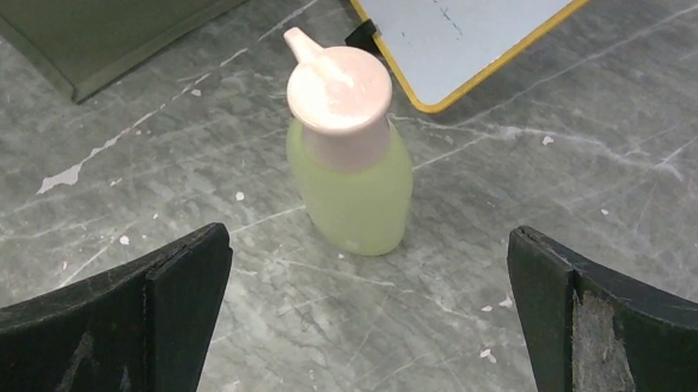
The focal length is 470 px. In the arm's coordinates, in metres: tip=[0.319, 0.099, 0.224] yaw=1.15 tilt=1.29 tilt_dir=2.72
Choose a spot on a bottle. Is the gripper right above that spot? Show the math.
Bottle: at (347, 155)
Going straight down, the gripper lands at: (378, 316)
Offset right in the image ≈ -0.015 m
Offset up in the image ≈ 0.056 m
Image right, in the arm's axes = (cos(yaw), sin(yaw)) = (cos(1.15), sin(1.15)) = (0.408, 0.913)
Image up, in the arm's axes = (-sin(yaw), cos(yaw)) = (-0.913, 0.408)
Move = offset right × image right + offset up × image up = -0.015 × (0.408, 0.913) + 0.056 × (-0.913, 0.408) = (-0.057, 0.009) m
Goal = tip + move = (0.319, 0.099) + (-0.057, 0.009) = (0.262, 0.108) m
Distance to move = √((-0.057)² + 0.009²) = 0.058 m
Lined up (within 0.02 m)? 0.058 ≥ 0.02, so no
